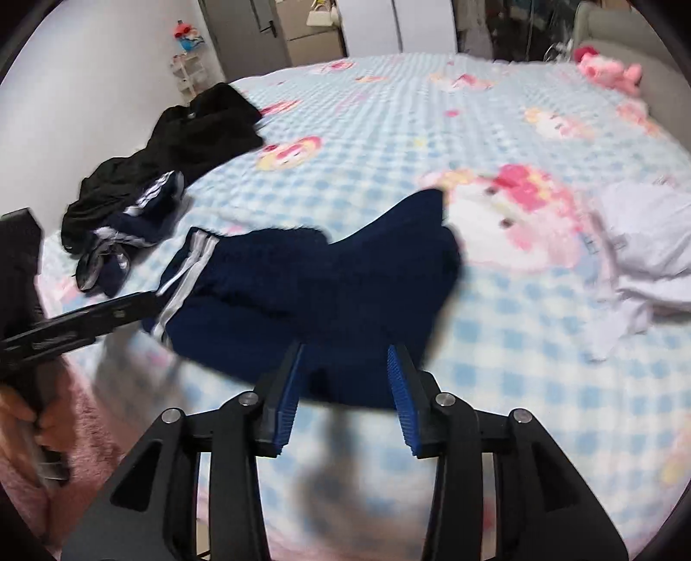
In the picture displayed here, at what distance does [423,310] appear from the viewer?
0.157m

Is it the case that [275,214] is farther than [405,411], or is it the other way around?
[275,214]

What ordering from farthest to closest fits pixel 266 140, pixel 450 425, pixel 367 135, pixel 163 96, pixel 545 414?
pixel 163 96, pixel 266 140, pixel 367 135, pixel 545 414, pixel 450 425

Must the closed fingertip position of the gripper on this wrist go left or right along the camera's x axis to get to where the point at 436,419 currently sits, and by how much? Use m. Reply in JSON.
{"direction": "right", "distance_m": 0.026}

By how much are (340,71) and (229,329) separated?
106.8 cm

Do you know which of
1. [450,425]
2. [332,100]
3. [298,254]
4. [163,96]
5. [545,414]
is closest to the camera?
[450,425]

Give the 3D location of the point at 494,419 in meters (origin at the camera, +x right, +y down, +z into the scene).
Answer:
(0.049, 0.045, 0.068)

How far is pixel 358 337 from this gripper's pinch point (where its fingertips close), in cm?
2.4

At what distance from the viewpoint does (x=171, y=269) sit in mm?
199

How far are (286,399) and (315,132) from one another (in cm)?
44.6

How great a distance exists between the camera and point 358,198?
26.0 cm

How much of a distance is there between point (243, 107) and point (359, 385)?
562 mm

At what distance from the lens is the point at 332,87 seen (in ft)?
2.130

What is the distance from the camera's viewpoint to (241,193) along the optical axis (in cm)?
30.8

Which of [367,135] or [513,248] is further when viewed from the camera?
[367,135]

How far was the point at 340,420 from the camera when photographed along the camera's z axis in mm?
133

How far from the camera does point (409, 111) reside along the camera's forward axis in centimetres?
41.0

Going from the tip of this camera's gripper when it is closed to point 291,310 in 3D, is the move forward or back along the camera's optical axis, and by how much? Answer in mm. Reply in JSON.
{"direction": "forward", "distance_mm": 37}

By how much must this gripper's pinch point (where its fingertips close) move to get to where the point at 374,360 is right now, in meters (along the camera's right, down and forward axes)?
(0.015, 0.007, 0.014)

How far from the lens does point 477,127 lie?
34.2 centimetres

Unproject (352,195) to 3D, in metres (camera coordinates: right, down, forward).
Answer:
(0.007, -0.090, 0.264)

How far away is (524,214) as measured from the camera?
0.206 metres

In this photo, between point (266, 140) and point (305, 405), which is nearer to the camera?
point (305, 405)

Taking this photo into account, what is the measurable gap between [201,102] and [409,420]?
57.9cm

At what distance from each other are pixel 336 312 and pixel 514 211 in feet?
0.632

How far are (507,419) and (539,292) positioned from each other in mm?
133

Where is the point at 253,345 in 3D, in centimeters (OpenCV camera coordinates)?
(-5.9, 4.0, 16.0)
